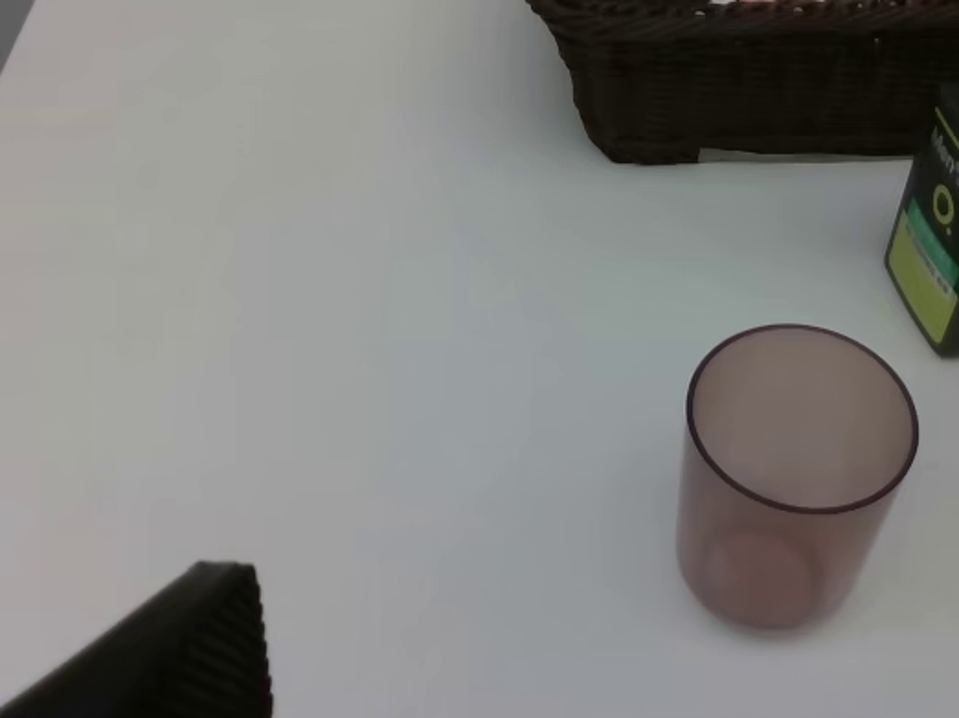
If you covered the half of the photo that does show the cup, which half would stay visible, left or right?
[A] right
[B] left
[B]
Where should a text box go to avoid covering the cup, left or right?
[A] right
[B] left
[B]
